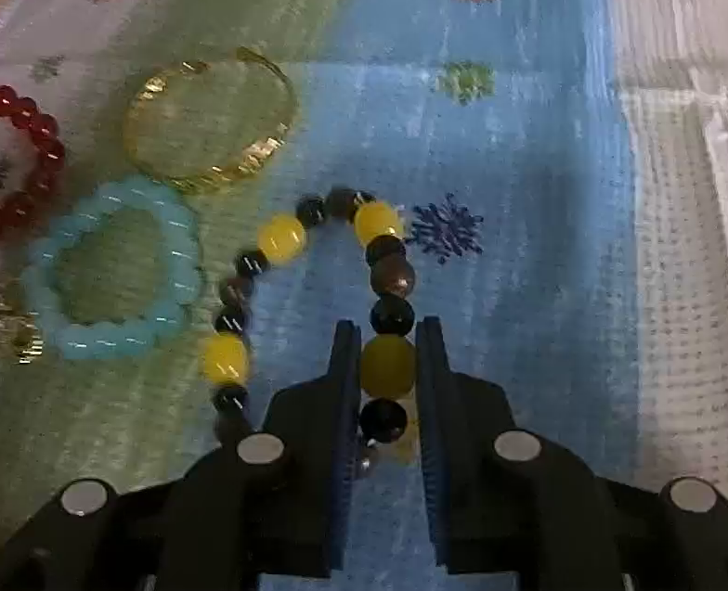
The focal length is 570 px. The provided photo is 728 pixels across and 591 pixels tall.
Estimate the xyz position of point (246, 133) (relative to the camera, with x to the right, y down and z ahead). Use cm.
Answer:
(-4.2, -5.6, 19.1)

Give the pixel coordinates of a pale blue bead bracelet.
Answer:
(113, 336)

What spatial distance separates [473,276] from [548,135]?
0.057 m

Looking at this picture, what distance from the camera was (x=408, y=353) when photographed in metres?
0.115

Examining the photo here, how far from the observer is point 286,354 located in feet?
0.511

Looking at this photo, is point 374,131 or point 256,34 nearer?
point 374,131

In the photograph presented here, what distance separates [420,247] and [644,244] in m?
0.067

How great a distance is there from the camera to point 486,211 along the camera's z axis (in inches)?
6.53

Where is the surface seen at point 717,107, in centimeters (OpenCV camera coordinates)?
(13.0, -6.4, 17.1)

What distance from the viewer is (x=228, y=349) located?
15.3 centimetres

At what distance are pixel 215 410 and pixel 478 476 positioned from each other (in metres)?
0.093

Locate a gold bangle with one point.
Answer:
[243, 160]

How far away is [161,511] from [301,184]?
12.6 cm

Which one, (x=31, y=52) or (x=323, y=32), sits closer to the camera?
(x=323, y=32)

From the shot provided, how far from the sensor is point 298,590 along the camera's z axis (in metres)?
0.126

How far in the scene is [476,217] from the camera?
166 millimetres

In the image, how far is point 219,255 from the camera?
0.566 feet

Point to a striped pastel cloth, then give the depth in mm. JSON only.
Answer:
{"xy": [670, 160], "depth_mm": 164}

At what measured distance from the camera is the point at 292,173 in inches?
7.13

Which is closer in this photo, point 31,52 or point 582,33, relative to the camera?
point 582,33
